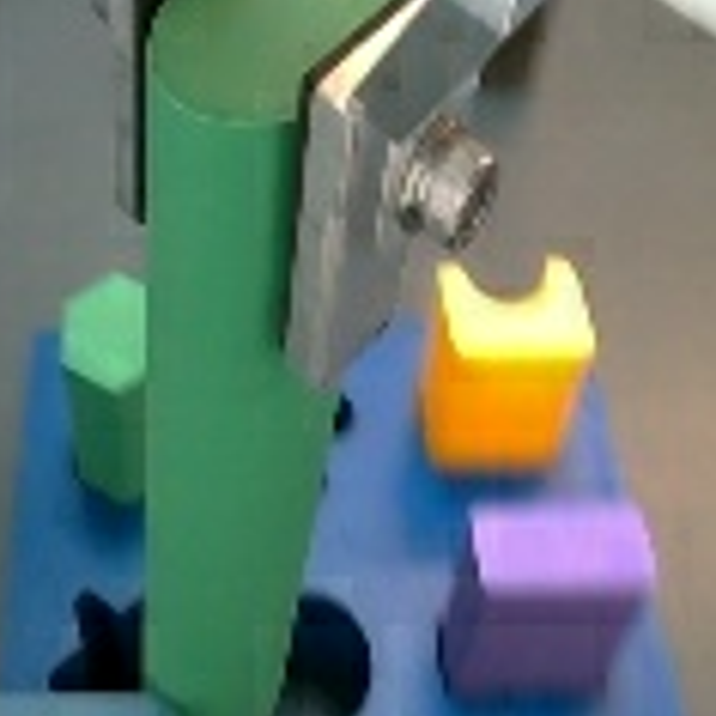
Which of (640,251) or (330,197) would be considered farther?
(640,251)

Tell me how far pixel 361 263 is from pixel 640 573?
0.20 meters

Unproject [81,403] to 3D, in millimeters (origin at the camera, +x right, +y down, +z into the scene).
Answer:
(-96, 12, 322)

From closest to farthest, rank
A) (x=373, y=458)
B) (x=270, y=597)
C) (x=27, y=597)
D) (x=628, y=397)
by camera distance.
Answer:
(x=270, y=597) < (x=27, y=597) < (x=373, y=458) < (x=628, y=397)

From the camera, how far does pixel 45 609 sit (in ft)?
1.06

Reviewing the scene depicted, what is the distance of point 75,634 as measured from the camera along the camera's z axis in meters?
0.32

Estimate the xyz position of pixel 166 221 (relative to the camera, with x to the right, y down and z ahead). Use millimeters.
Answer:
(-27, -15, 134)

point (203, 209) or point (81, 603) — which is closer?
point (203, 209)

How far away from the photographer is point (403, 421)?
38.1 cm

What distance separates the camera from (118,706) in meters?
0.20

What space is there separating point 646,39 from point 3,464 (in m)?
0.42

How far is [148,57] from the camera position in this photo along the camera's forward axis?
0.13 m

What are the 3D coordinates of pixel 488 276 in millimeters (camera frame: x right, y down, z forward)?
(63, -30, 496)

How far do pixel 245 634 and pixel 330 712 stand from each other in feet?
0.59

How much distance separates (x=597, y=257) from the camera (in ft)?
1.67

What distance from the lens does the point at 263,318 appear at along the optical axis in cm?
14.1

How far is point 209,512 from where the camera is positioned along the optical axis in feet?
0.55

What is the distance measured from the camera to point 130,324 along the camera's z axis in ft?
1.07

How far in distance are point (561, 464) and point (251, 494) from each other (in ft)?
0.77

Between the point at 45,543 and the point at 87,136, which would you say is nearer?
the point at 45,543

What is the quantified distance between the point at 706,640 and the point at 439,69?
33.4cm

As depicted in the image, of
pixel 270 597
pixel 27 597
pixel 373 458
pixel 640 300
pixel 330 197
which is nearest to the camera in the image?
pixel 330 197

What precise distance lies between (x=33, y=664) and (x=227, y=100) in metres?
0.23
